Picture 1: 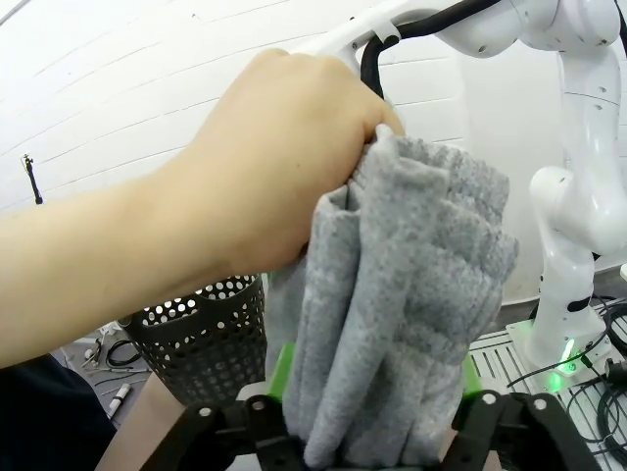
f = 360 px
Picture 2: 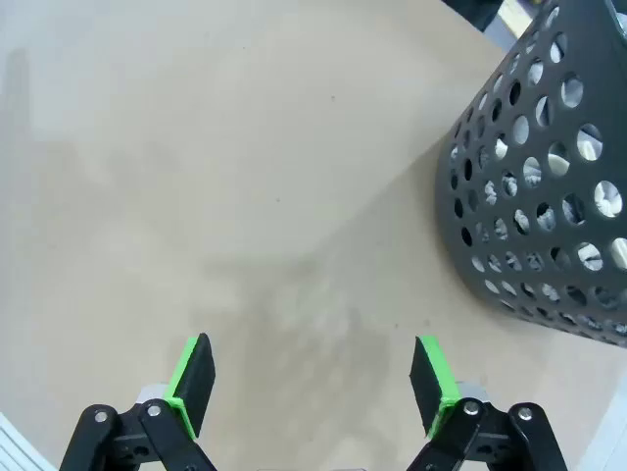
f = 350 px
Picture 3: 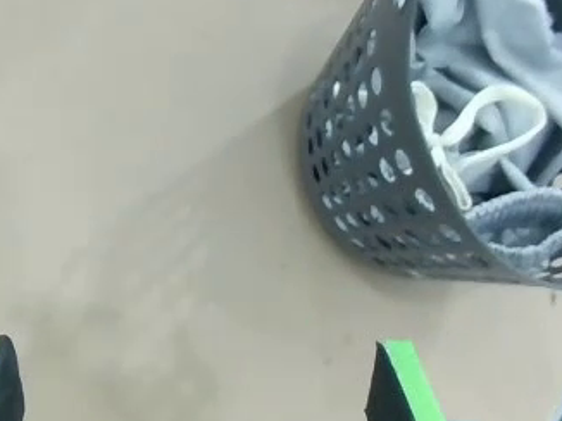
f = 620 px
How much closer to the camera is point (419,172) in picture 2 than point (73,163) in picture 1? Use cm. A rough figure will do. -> 147cm
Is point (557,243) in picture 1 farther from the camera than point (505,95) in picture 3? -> yep
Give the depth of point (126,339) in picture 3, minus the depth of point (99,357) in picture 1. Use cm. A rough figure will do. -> -153cm
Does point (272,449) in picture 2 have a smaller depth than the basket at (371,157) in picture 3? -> yep
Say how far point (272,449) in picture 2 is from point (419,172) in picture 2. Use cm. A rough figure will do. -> 24cm
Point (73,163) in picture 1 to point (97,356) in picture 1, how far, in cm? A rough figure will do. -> 124cm
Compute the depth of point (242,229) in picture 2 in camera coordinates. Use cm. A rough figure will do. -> 24cm
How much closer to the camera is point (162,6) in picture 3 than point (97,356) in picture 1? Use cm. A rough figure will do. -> 147cm
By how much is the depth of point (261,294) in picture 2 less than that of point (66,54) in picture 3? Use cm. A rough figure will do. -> 20cm
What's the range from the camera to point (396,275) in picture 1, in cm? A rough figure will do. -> 7cm
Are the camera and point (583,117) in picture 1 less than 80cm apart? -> yep
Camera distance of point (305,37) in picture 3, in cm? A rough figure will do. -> 52cm
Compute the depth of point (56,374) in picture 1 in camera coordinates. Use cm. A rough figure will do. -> 45cm
